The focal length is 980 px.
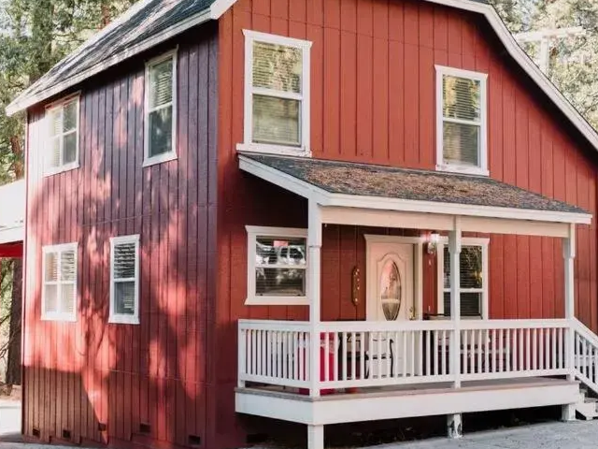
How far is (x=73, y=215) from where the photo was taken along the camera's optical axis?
18.2 meters

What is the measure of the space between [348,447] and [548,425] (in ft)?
10.7

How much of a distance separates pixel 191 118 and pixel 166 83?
1.18 m

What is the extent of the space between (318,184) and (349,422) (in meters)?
3.01

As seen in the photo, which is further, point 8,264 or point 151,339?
point 8,264

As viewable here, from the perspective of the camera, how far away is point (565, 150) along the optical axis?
17310 millimetres

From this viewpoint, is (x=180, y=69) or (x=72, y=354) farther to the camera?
(x=72, y=354)

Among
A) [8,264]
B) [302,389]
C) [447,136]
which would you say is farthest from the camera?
[8,264]

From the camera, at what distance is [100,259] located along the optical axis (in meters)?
17.0

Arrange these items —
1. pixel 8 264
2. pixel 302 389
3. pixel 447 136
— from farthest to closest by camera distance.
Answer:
pixel 8 264 → pixel 447 136 → pixel 302 389

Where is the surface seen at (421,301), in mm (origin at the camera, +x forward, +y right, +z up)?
(15398, 1931, -1213)

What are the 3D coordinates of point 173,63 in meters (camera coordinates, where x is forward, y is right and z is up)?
(14.82, -1.87, 2.40)

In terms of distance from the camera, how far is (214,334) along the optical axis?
523 inches

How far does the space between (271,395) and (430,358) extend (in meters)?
2.51

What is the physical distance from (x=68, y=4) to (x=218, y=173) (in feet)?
39.6

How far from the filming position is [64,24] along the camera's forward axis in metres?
29.2

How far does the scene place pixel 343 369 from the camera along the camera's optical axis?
475 inches

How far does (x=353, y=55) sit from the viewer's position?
1480cm

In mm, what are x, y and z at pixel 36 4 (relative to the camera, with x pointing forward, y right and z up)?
(27308, -7124, 5996)

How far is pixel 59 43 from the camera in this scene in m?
29.1

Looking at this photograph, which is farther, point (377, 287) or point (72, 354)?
point (72, 354)

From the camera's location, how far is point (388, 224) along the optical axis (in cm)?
1264

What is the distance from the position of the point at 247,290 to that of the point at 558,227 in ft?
15.3
